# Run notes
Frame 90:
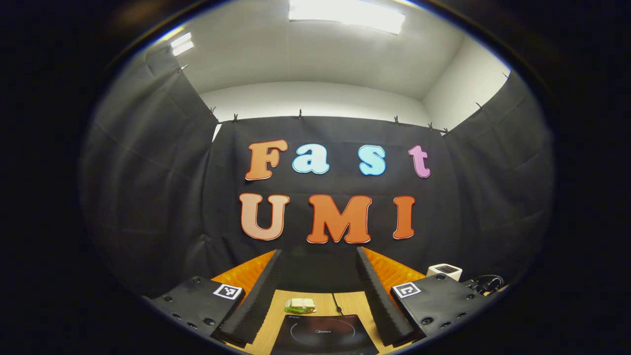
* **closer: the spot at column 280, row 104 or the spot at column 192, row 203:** The spot at column 192, row 203.
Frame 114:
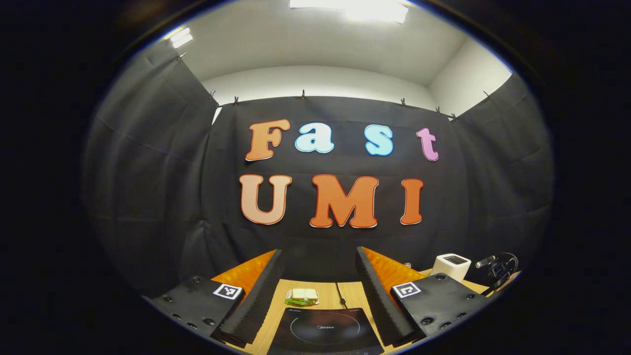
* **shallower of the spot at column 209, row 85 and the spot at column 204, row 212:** The spot at column 204, row 212.
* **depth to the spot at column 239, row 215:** 736 mm.
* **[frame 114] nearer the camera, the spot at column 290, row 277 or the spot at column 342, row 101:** The spot at column 290, row 277.
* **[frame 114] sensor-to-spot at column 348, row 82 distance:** 1619 mm.
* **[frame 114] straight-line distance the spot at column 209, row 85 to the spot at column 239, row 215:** 2554 mm.
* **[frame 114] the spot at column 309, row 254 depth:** 682 mm.
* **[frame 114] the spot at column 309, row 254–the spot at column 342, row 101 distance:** 1018 mm.
